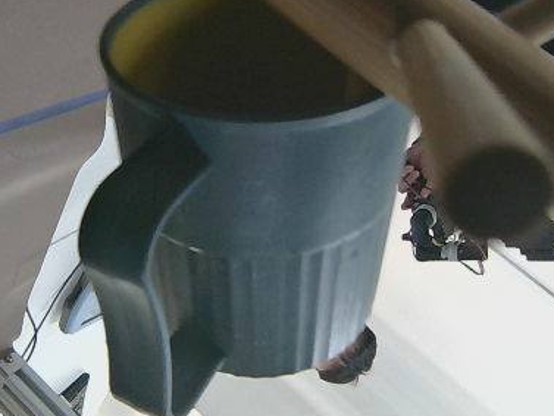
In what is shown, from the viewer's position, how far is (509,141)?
0.067 metres

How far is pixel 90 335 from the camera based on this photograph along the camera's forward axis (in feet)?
4.549

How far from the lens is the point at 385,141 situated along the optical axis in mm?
159

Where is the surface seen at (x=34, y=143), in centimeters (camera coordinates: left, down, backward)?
(18.4, -4.9, -51.2)

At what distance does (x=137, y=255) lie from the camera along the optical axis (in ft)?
0.447

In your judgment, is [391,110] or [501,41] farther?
[391,110]

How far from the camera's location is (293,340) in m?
0.193

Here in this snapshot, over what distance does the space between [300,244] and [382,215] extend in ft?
0.092

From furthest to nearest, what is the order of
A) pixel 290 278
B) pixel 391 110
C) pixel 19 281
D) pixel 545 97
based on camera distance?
pixel 19 281 > pixel 290 278 > pixel 391 110 > pixel 545 97

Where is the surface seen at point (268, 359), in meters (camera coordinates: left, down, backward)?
(0.003, 0.043, -0.196)

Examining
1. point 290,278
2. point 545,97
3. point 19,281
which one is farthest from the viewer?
point 19,281

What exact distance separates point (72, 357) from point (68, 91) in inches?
39.88

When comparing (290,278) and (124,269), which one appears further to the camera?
(290,278)

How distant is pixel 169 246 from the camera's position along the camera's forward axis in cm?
17.3

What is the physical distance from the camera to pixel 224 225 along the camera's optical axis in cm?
16.1

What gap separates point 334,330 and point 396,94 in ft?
0.266

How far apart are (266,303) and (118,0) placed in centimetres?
35.4

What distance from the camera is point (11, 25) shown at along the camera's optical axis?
1.308 ft

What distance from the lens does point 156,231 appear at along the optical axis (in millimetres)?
137

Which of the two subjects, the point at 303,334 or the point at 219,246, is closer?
the point at 219,246

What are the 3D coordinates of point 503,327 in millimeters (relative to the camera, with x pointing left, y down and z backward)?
(-854, 448, -2649)

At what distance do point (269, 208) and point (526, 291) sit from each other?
257.5 centimetres

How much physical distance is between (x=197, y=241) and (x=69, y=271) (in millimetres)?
945
